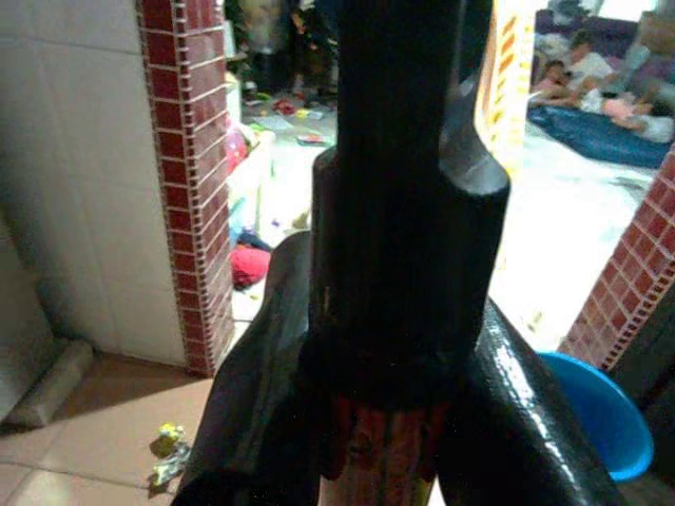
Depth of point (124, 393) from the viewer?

Roughly 94.6 cm from the viewpoint.

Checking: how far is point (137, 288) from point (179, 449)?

Around 33.3 cm.

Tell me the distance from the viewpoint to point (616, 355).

Approximately 86.2 cm.

